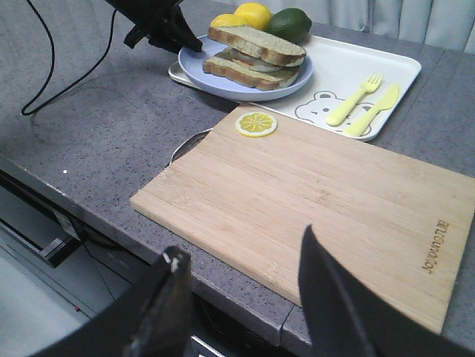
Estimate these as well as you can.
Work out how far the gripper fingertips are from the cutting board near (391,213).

The cutting board near (391,213) is 317 mm away.

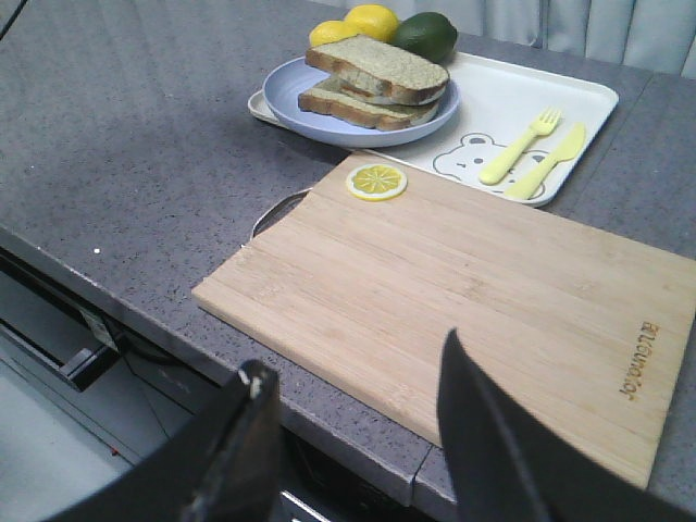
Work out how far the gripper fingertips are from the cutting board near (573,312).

The cutting board near (573,312) is 318 mm away.

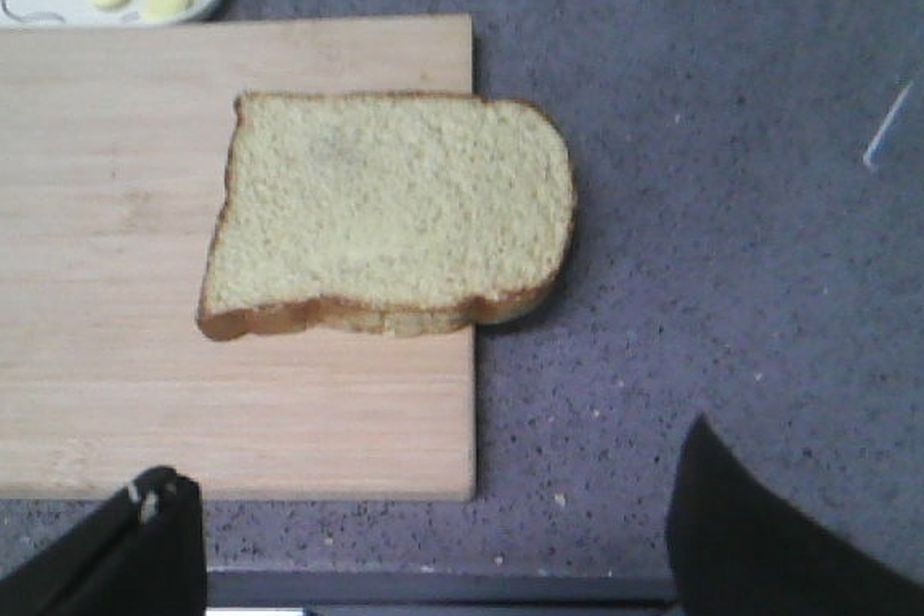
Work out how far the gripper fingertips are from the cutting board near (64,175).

The cutting board near (64,175) is 294 mm away.

